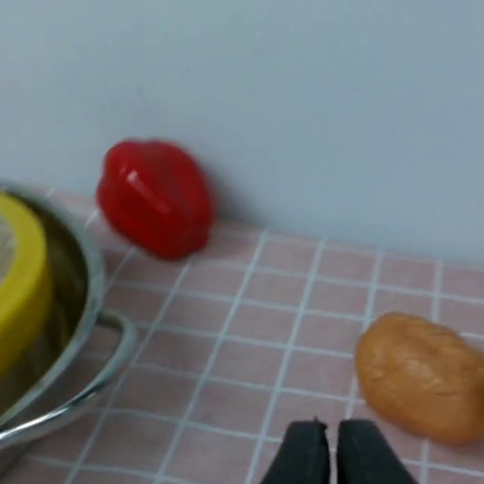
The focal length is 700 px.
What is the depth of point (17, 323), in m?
0.295
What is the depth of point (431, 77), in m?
0.440
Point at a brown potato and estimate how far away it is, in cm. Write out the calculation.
Pixel: (427, 377)
Opposite edges: (402, 428), (455, 333)
Span in pixels = √((455 - 402)² + (428 - 333)²) = 109 px
True span ≈ 5.8 cm
Distance from the camera = focal length × true span / span in pixels = 700 × 5.8 / 109 = 37.2 cm
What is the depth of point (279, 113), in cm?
48.1
